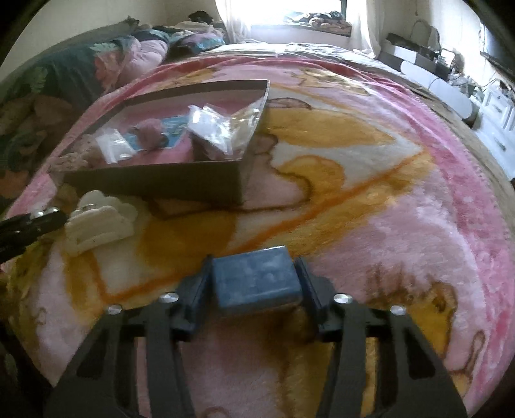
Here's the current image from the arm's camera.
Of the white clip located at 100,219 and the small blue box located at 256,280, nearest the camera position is the small blue box.
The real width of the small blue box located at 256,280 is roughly 41 mm.
